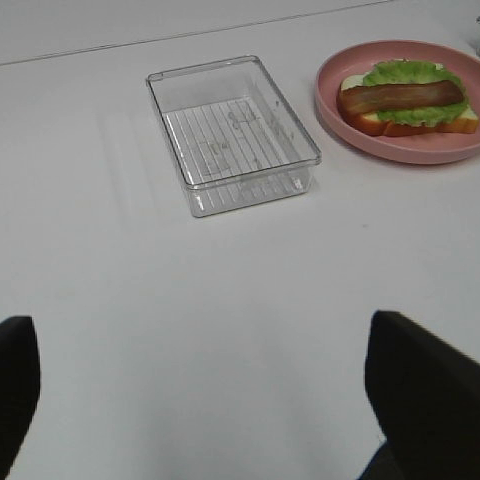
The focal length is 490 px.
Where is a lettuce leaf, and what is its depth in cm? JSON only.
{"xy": [395, 70], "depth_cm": 57.6}
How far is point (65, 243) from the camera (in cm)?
46.1
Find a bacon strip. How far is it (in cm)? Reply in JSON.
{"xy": [357, 100], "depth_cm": 54.6}
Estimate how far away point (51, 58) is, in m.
0.68
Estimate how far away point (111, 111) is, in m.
0.59
